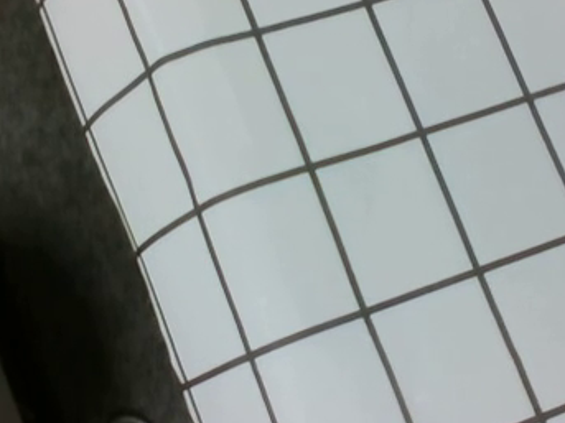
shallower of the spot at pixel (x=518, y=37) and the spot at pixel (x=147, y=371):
the spot at pixel (x=518, y=37)
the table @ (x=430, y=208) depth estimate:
32.9 cm
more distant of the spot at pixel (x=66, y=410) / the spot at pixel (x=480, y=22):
the spot at pixel (x=66, y=410)
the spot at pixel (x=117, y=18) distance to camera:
32.8 cm
